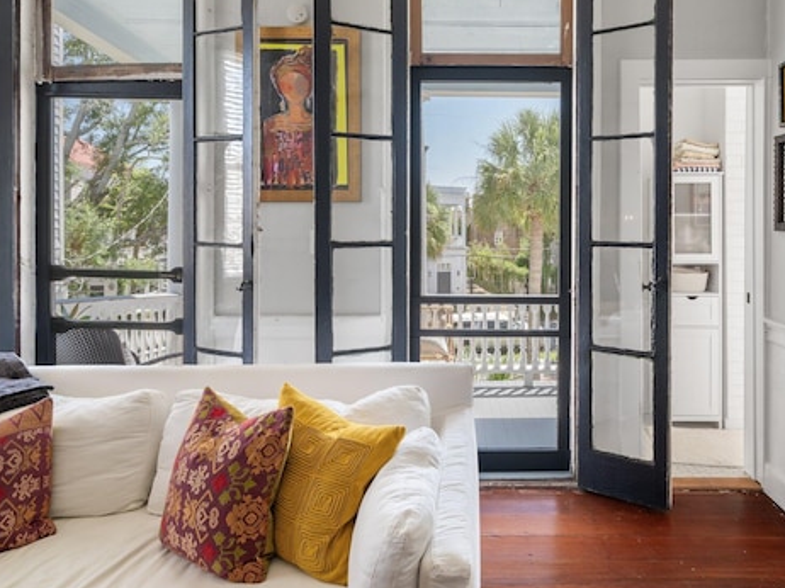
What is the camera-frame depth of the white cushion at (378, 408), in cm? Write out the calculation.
Edge pixels: (329, 405), (426, 392)
Physical size parallel to the image plane ≈ 29.2 cm
Size in pixels = √((426 - 329)² + (405 - 392)²) = 98 px
Focal length ≈ 630 px
Distance = focal length · physical size / size in pixels = 630 · 29.2 / 98 = 187.7 cm
